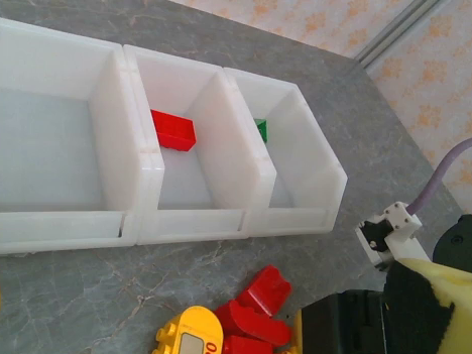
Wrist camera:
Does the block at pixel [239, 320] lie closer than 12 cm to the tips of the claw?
No
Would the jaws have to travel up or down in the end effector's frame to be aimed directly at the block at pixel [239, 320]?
Down
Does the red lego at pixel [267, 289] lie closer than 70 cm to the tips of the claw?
Yes
